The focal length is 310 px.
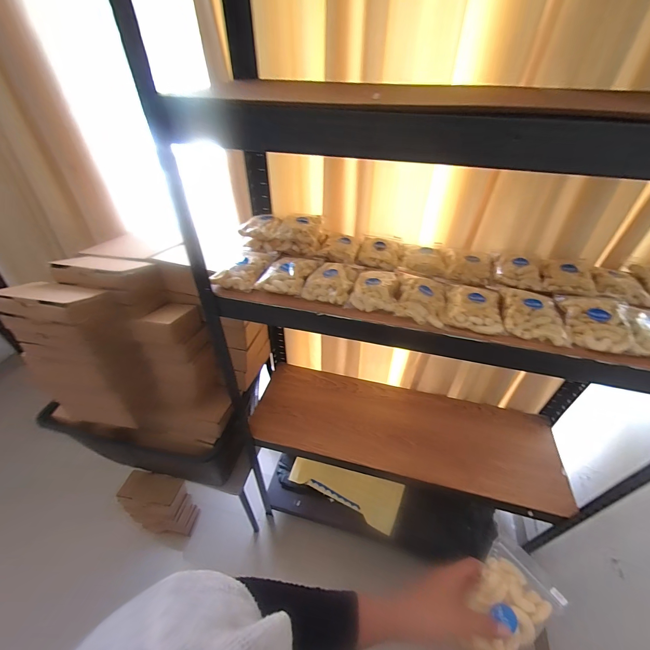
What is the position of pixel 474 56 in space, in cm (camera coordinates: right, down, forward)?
(24.9, -44.6, 52.1)

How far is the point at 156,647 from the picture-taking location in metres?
0.154

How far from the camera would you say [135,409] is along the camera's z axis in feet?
2.541

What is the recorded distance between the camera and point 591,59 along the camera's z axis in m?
0.475

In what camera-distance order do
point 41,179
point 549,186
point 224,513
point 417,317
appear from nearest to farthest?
point 417,317, point 549,186, point 41,179, point 224,513

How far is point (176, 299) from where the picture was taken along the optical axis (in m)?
0.756

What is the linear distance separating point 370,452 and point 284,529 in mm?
621

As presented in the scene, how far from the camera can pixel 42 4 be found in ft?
2.126

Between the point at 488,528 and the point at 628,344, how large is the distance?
1.004 m

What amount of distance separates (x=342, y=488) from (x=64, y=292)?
3.635ft

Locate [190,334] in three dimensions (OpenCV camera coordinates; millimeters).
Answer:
(-311, 22, 724)

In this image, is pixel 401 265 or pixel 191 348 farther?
pixel 191 348

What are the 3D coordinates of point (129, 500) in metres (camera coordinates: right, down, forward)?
(-0.662, 0.595, 1.064)

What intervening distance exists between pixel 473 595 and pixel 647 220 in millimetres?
715

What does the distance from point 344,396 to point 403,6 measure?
0.895 m

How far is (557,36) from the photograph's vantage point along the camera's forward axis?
18.76 inches

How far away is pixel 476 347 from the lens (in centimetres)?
80.4

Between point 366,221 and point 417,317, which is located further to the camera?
point 366,221

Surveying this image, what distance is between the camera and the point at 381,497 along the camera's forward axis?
122.5 cm

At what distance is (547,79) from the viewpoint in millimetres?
509

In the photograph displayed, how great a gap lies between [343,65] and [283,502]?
1.385 m

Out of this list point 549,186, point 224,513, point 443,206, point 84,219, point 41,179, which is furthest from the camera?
point 224,513

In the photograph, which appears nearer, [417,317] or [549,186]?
[417,317]
